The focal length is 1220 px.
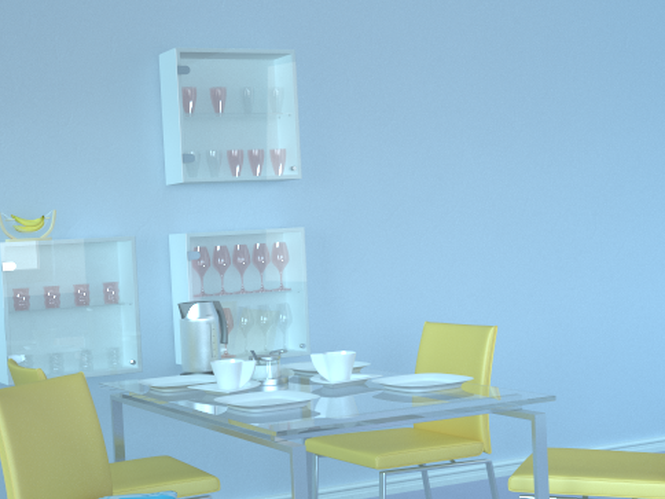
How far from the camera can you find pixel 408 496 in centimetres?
456

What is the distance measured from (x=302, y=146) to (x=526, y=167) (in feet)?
3.32

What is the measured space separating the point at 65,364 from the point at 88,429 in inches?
43.7

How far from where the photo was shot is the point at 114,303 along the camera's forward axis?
12.9 ft

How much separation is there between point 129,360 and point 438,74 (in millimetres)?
1691

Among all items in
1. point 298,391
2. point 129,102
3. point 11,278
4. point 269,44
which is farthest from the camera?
point 269,44

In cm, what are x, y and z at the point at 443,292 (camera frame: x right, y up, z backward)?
(42, -17, -476)

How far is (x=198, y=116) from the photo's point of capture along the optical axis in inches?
161

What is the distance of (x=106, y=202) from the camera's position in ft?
13.4

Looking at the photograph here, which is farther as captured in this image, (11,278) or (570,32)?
(570,32)

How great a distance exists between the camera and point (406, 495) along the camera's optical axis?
4580 mm

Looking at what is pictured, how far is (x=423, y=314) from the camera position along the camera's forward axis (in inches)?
185

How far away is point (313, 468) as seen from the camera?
12.1ft

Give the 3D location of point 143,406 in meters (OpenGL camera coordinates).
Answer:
(-0.52, -0.43, -3.31)

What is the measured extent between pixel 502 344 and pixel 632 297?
692 millimetres

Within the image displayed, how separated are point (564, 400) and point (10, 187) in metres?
2.42

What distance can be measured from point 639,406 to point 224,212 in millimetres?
2064

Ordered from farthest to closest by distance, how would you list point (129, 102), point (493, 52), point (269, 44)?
point (493, 52), point (269, 44), point (129, 102)

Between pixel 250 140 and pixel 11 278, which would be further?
pixel 250 140

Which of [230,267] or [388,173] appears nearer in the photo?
[230,267]

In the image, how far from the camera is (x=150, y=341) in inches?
164

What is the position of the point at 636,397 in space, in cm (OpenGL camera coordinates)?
(127, -62, -523)

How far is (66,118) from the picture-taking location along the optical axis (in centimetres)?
403
